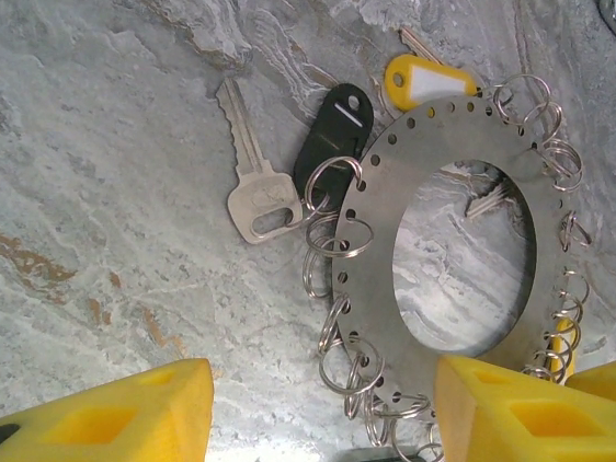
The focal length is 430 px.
> Is the keys at <251, 181> less than 200 mm from the camera?
yes
> How far does the camera sit from the spot at <552, 41>?
~220 mm
> the depth at the spot at <88, 299>?
~120 mm
> What distance is the spot at <337, 419> from the camera at?
~160 mm
